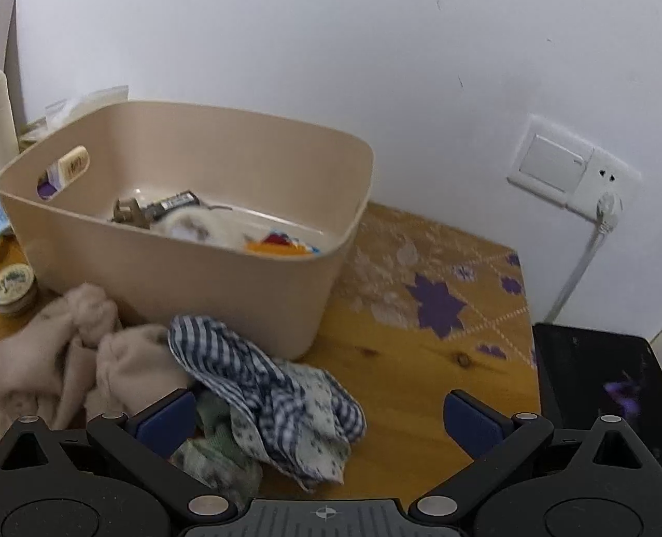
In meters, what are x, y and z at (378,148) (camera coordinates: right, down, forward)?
(0.057, -0.144, 0.445)

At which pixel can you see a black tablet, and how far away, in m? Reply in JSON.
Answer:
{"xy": [608, 390], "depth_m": 0.391}

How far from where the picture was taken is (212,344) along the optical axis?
0.201 metres

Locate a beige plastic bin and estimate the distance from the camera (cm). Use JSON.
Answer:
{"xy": [203, 271], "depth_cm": 20.8}

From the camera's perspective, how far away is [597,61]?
30.5cm

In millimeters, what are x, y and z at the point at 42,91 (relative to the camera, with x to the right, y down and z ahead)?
(-482, -316, 469)

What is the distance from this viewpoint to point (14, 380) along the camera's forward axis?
0.164 metres

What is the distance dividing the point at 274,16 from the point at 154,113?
17.2 centimetres

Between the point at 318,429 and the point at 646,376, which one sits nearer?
the point at 318,429

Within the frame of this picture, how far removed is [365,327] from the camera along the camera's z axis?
0.331m

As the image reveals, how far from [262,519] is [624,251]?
566 mm

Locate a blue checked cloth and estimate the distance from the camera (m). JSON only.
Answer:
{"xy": [265, 385], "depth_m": 0.196}

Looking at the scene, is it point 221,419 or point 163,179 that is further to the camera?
point 163,179

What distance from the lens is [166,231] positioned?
308mm

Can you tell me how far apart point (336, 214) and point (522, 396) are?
0.808 feet

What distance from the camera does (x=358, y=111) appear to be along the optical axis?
0.422m

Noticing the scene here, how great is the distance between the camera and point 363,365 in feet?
0.983

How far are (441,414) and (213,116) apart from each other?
34.6 cm

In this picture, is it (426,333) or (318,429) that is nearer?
(318,429)

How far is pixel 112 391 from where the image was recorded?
17.0 cm

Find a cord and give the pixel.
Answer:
(581, 273)
